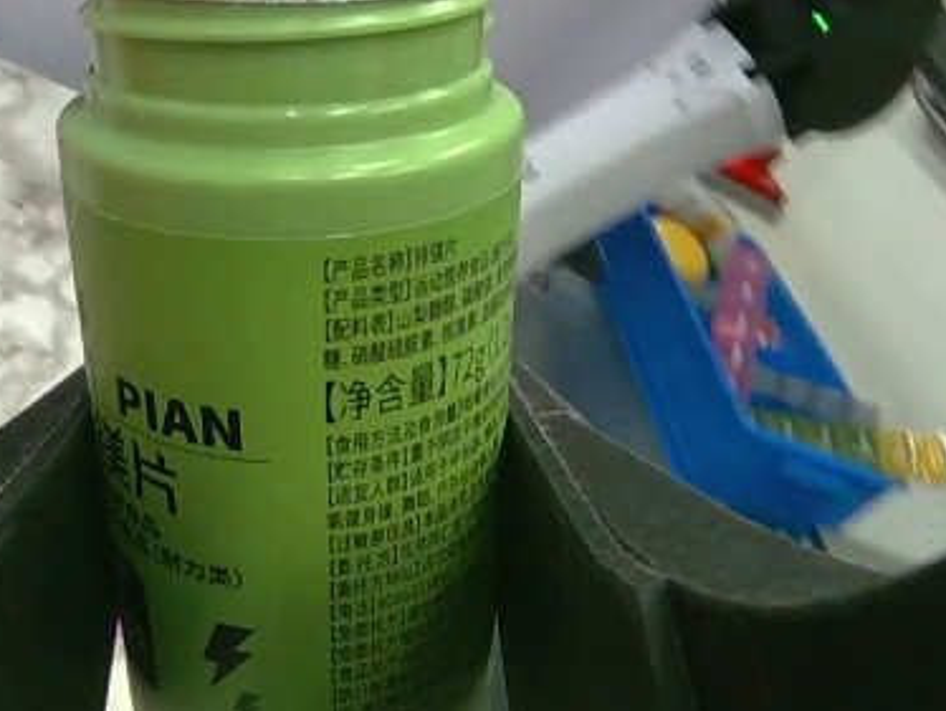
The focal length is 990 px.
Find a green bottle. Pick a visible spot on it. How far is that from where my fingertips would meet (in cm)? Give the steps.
Where the fingertips would meet: at (310, 377), depth ≈ 14.9 cm
Green bottle: at (292, 137), depth ≈ 8.3 cm
Ahead = object depth − fingertip depth = 8.3 − 14.9 = -6.6 cm
Right of the fingertips ≈ 0.1 cm
Down from the fingertips ≈ -2.8 cm
Distance = √(ahead² + right² + down²) = √((-6.6)² + 0.1² + (-2.8)²) = 7.2 cm
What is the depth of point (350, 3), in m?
0.081
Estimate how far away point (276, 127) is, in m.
0.083
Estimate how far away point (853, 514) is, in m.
0.834
